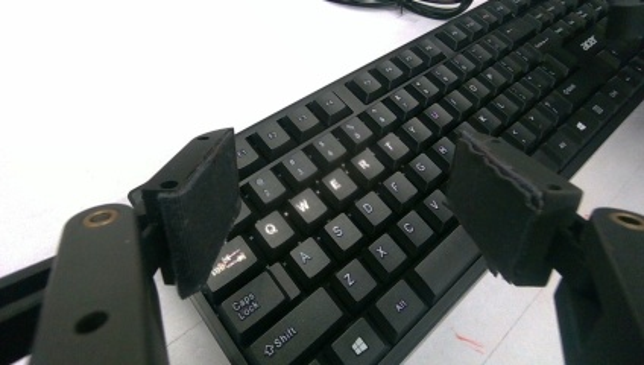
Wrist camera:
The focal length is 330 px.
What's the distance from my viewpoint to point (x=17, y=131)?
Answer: 171 mm from the camera.
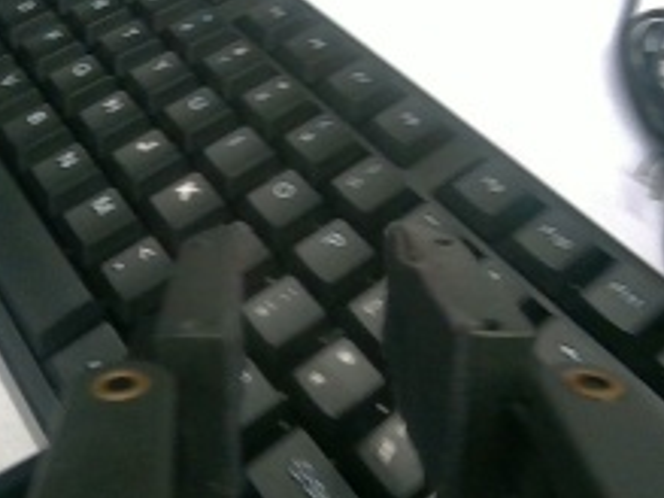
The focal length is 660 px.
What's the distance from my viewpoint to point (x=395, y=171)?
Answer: 163 mm from the camera.
